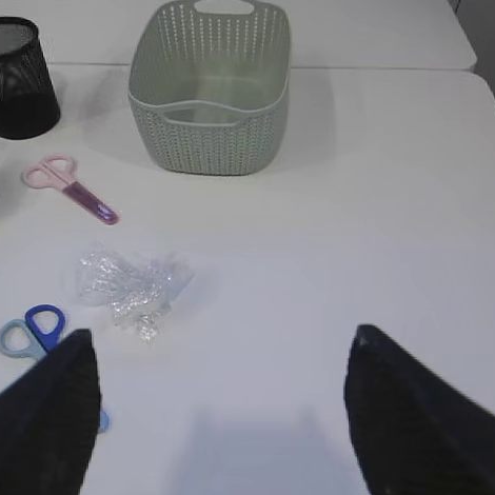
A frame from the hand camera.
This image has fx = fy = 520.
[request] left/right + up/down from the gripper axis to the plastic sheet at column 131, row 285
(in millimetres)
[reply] 72 mm left, 153 mm down
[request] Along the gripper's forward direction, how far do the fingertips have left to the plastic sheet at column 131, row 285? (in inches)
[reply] 11.4 in
